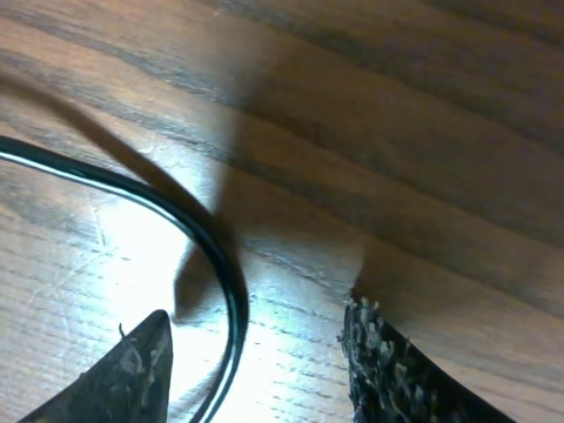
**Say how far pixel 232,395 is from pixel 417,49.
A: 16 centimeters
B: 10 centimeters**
B: 10 centimeters

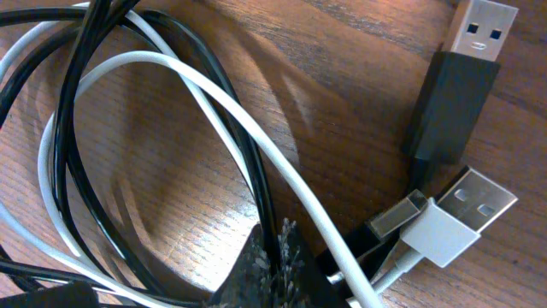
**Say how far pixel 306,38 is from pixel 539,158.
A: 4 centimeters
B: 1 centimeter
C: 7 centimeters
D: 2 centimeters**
C: 7 centimeters

